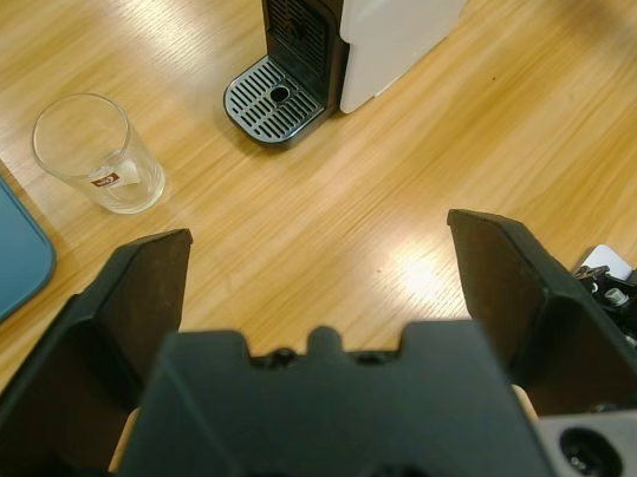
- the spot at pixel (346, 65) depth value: 30.6 cm.
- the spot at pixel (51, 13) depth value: 39.0 cm.
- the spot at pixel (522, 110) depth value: 39.9 cm.
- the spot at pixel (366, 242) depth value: 34.2 cm.
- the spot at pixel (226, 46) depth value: 39.4 cm.
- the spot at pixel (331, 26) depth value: 26.4 cm.
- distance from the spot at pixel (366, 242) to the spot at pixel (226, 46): 26.5 cm.
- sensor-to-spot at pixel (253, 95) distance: 34.9 cm.
